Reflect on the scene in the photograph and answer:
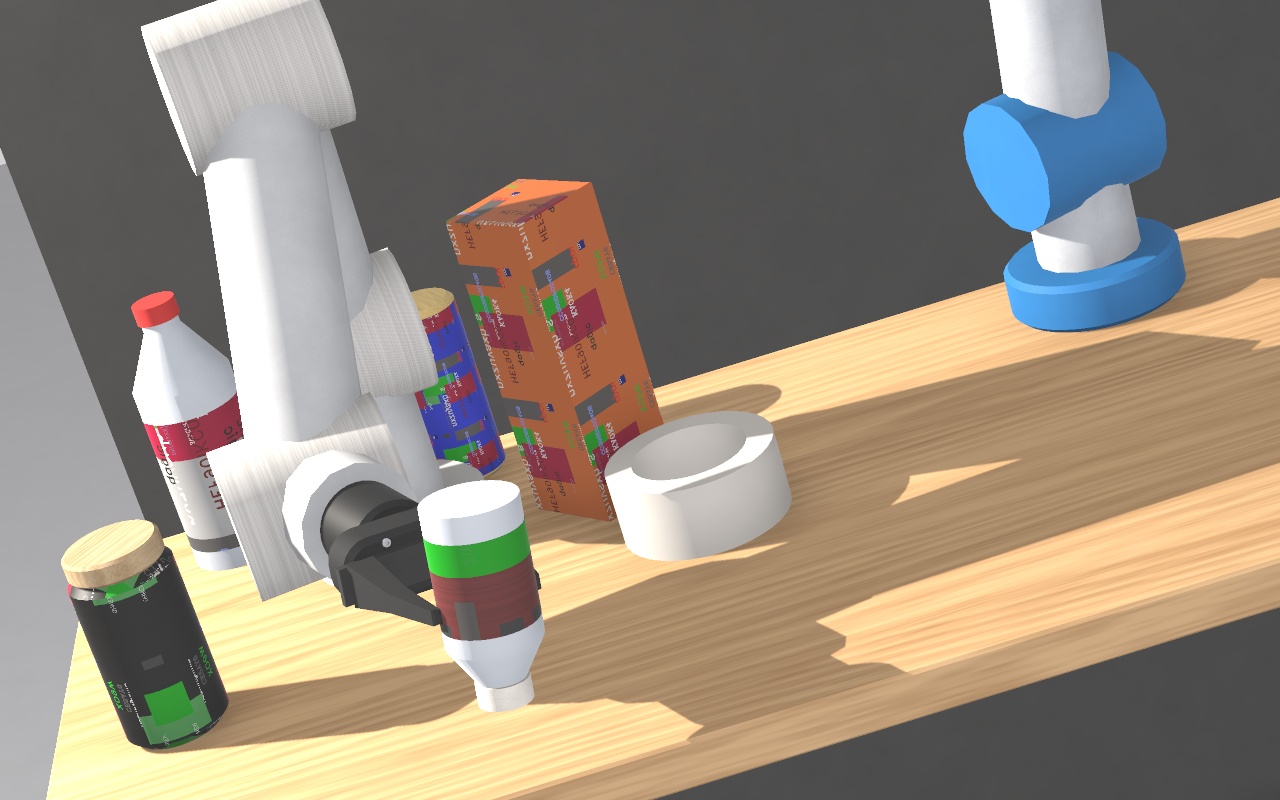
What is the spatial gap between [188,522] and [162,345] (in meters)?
0.129

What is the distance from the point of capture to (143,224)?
6.990 feet

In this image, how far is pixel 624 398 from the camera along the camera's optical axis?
5.651 feet

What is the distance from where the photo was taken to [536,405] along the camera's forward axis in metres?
1.719

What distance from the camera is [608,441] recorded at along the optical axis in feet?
5.629

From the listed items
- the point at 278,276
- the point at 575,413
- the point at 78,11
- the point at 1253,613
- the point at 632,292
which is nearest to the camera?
the point at 1253,613

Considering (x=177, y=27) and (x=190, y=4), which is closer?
(x=177, y=27)

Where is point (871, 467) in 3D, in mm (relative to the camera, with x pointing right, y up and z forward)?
(149, -43, 1691)

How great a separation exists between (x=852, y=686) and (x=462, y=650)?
22.9 cm

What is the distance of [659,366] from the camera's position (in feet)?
7.309

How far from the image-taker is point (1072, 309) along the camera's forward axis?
5.858 ft

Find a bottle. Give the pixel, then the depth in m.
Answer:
(188, 423), 1.781 m

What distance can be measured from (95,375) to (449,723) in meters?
0.752

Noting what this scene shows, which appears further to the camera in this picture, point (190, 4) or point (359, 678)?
point (190, 4)

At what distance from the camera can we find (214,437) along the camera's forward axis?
1.789 metres

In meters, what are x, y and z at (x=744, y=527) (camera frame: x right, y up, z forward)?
(0.065, -0.080, 1.638)

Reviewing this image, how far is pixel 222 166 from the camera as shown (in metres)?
1.575

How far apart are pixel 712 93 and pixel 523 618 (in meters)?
0.881
